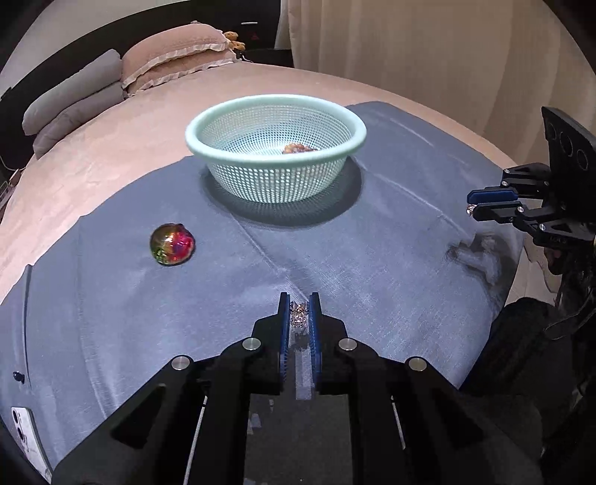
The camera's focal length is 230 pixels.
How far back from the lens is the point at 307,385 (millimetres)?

153 millimetres.

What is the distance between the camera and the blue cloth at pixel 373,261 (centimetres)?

23 centimetres or so.

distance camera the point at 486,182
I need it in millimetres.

Roughly 344 millimetres.

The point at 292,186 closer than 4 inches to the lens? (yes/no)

no

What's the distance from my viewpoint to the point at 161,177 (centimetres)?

Depth: 29 centimetres.

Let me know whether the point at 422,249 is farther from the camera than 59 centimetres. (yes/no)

no

